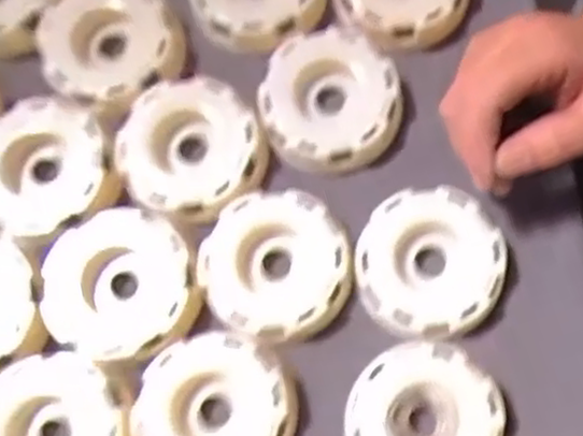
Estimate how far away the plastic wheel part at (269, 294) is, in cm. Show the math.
Edges: (197, 266), (352, 266)
Real size ≈ 6.9 cm
Size in the image = 352 - 197 = 155 px
Focal length ≈ 800 px
Distance from the camera = focal length * real size / size in the image = 800 * 6.9 / 155 = 35.6 cm
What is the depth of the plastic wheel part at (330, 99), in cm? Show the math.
Edges: (333, 25), (333, 173)
Real size ≈ 7.1 cm
Size in the image = 173 - 25 = 148 px
Distance from the camera = focal length * real size / size in the image = 800 * 7.1 / 148 = 38.4 cm
